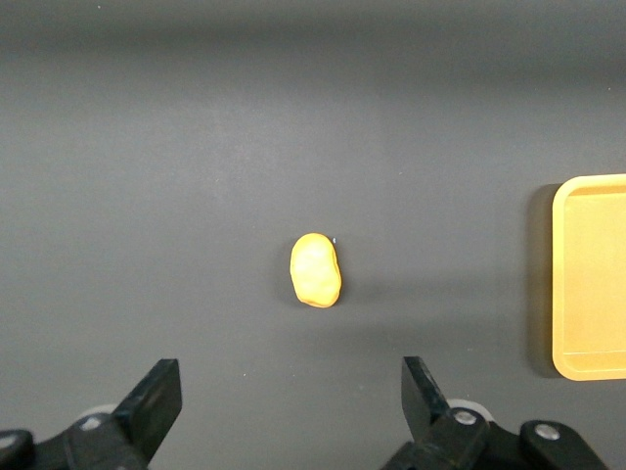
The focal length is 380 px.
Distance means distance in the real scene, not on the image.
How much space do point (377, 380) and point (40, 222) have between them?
0.50 meters

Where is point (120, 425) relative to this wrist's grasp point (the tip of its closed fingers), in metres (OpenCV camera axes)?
(-0.047, -0.008, -0.054)

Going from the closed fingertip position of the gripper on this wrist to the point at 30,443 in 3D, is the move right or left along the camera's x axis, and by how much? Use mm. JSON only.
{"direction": "left", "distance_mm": 65}

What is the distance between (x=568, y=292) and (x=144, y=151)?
0.58 metres

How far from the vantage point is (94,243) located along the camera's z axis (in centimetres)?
49.8

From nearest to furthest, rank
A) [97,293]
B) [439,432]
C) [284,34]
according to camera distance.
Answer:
[439,432] < [284,34] < [97,293]

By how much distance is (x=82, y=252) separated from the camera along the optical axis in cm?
49.9

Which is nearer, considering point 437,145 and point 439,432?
point 439,432

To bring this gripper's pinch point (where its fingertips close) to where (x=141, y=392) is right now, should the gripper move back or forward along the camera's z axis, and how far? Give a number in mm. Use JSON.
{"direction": "back", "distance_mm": 41}

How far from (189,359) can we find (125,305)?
0.11 m

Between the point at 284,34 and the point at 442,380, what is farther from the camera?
the point at 442,380

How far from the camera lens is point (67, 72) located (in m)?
0.48

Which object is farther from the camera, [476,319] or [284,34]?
[476,319]

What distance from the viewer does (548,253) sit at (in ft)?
1.64

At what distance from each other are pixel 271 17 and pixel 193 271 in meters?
0.34

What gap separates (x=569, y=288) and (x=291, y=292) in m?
0.37

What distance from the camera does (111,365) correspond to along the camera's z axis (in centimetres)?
51.4

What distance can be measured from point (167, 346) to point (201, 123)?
29.9 centimetres

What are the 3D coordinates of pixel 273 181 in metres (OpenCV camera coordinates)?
(-0.055, -0.074, 0.491)

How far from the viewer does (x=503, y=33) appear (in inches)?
18.65

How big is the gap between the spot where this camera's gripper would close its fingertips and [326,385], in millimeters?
380

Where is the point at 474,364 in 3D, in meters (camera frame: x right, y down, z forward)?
(0.217, 0.171, 0.514)

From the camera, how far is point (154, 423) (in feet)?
0.41

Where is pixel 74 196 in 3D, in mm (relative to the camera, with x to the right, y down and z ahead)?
(-315, -56, 492)

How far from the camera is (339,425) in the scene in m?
0.52

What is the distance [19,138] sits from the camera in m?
0.48

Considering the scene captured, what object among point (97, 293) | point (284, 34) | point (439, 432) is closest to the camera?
point (439, 432)
